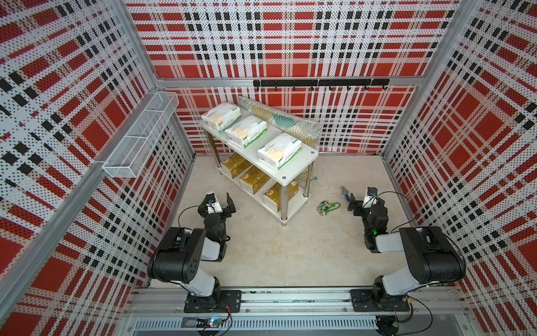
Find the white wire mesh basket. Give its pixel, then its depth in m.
(127, 161), 0.693 m
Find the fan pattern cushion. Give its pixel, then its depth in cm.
(309, 130), 80.8 cm
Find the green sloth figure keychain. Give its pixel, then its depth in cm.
(324, 207), 98.9 cm
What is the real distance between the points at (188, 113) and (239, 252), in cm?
74.2
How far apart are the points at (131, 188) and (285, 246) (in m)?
0.650
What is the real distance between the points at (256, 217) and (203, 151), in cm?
58.7
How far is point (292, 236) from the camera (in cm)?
91.4
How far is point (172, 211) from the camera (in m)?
1.055
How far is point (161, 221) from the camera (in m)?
0.973
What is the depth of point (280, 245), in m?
0.888
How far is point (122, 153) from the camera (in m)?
0.689
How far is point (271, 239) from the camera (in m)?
0.905
